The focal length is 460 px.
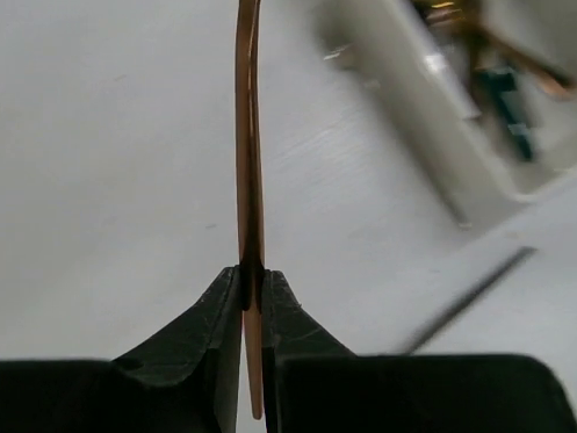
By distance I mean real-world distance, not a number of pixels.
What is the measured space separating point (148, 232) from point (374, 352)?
21.7cm

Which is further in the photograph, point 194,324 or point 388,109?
point 388,109

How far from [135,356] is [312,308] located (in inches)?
12.29

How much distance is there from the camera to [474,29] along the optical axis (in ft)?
1.172

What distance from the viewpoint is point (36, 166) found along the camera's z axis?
38.8cm

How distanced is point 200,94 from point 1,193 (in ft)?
0.640

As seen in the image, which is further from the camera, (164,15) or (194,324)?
(164,15)

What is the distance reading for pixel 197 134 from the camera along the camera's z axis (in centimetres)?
39.0

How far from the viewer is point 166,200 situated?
1.269ft

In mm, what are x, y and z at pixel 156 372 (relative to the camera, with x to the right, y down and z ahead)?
(-20, 24, 68)

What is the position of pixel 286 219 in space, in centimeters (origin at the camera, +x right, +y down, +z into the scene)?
(-0.2, 0.3, 38.6)

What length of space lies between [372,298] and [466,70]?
0.200 m

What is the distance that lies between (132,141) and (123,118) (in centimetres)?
2.1

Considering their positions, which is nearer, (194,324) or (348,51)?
(194,324)

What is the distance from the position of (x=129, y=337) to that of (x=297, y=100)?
249 millimetres

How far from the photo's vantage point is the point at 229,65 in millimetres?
394

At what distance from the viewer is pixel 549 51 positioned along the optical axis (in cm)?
38.7

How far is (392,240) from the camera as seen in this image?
38.5 centimetres

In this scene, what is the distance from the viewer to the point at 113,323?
380 mm

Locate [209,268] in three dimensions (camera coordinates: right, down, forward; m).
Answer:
(-0.067, 0.045, 0.383)

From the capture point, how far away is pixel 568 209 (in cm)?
38.8
